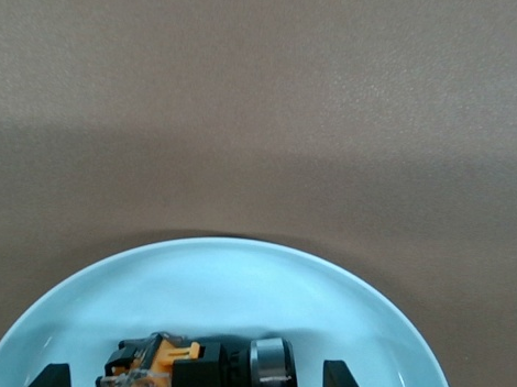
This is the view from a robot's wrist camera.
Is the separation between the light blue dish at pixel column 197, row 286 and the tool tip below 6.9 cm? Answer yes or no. yes
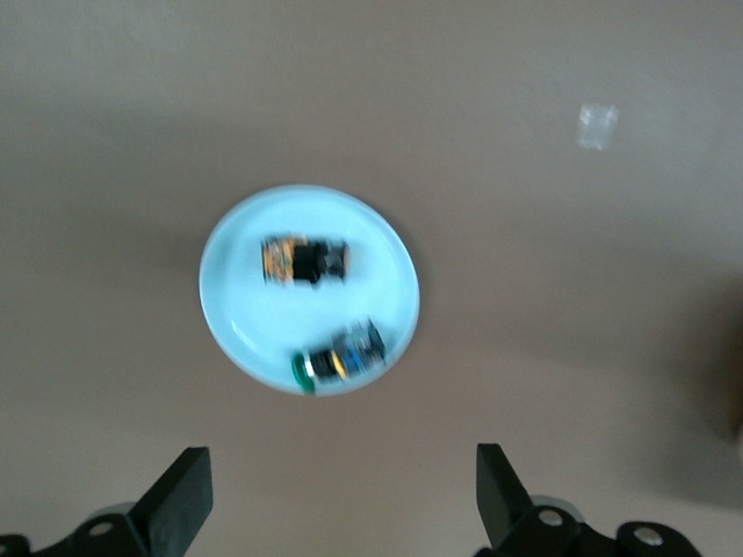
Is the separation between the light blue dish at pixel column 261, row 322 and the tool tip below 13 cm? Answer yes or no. no
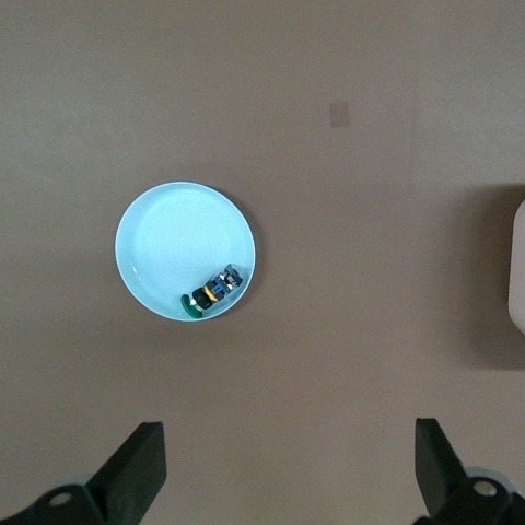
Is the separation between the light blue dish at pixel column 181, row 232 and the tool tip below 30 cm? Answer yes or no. no
